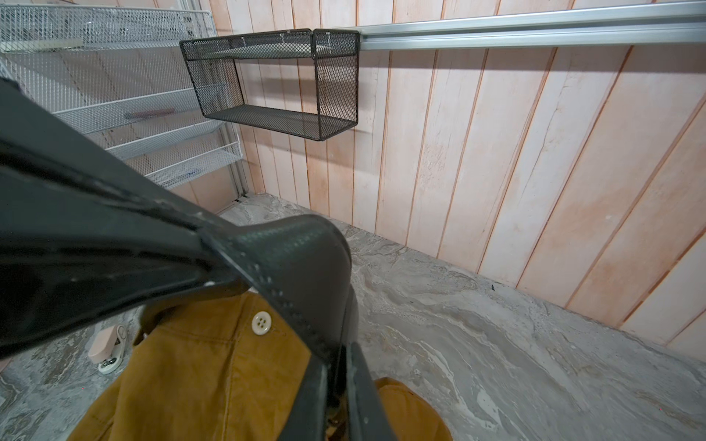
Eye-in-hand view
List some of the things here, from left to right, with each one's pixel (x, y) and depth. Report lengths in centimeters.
- white wire shelf rack: [89, 28]; 42.5 cm
- pink plastic object: [101, 349]; 36.6 cm

